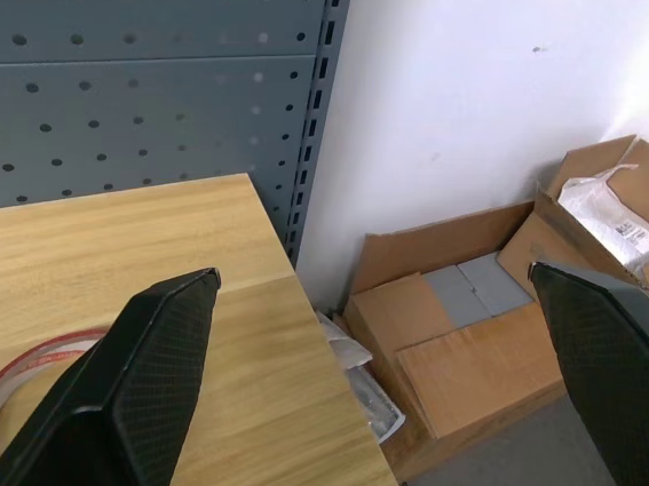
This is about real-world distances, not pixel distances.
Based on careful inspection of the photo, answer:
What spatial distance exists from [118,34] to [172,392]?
24.4 centimetres

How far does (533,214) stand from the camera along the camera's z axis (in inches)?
36.57

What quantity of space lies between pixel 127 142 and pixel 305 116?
0.137 meters

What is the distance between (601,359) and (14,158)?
12.90 inches

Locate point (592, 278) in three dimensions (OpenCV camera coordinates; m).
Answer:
(0.050, 0.007, 0.083)

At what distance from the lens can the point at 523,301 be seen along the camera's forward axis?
3.066ft

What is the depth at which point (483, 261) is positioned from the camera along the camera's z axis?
1.016m

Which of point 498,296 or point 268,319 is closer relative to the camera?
point 268,319

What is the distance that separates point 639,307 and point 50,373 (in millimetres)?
261

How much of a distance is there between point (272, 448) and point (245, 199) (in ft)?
0.639

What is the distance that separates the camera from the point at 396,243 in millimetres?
792

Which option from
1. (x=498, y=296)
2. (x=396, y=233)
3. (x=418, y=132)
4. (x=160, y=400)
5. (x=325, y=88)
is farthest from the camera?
(x=498, y=296)

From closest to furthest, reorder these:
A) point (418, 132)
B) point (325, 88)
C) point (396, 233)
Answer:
point (325, 88)
point (418, 132)
point (396, 233)

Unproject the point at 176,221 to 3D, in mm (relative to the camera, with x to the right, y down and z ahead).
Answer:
(-105, -15, 323)

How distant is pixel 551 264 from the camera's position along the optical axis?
0.322 feet

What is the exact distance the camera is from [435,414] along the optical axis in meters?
0.707

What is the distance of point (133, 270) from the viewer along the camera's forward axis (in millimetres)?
288

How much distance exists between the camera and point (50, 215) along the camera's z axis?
30.1 cm

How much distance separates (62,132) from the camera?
28.6 centimetres

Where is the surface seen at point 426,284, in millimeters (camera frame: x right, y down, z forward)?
(210, 85, 920)

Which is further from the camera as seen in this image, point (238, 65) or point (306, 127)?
point (306, 127)

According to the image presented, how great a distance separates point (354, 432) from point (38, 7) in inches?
10.77

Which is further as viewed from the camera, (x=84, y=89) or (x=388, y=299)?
(x=388, y=299)
